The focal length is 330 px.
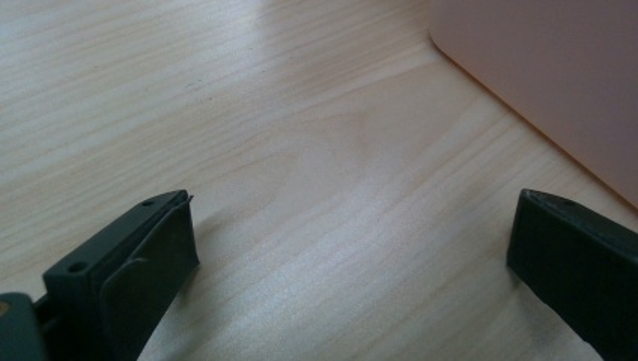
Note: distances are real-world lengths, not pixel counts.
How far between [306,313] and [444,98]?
93 mm

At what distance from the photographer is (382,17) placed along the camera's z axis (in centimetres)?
14.7

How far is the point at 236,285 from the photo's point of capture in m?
0.10

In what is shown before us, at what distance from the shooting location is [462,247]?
10.0cm

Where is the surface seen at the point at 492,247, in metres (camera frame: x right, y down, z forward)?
(0.054, 0.021, 0.100)

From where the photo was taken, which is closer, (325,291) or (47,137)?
(325,291)

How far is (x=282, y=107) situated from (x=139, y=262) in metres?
0.08

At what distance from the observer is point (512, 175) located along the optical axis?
0.365 feet

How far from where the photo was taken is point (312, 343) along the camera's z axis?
88 mm

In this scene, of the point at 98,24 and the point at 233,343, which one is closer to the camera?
the point at 233,343

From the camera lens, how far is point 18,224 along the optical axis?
0.334 feet

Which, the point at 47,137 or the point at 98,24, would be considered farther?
the point at 98,24

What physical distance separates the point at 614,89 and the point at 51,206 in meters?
0.17

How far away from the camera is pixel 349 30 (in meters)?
0.14

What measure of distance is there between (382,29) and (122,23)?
0.12 m

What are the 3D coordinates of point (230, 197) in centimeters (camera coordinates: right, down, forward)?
(-2.9, 0.6, 10.7)

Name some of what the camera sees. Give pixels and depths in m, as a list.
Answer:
- box wall (555, 83): 0.101 m

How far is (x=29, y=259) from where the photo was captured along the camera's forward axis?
9.7 centimetres
